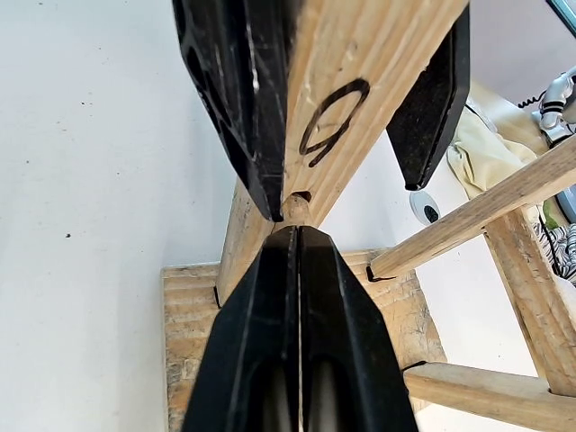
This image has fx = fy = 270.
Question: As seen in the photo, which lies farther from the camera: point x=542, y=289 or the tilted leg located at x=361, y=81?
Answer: point x=542, y=289

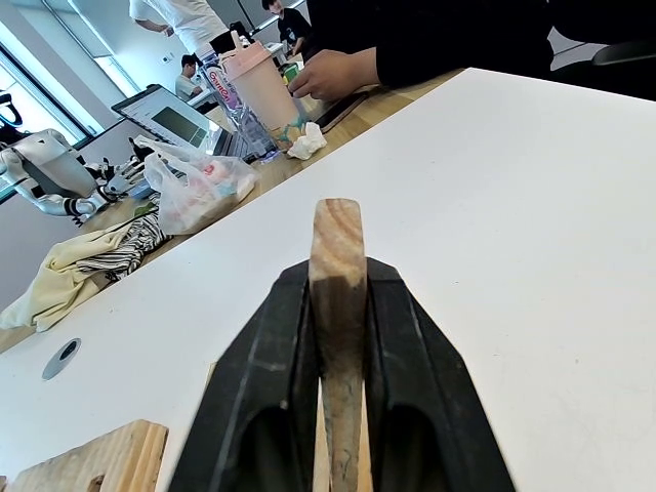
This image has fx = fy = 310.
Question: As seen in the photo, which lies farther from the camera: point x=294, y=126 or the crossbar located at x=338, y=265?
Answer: point x=294, y=126

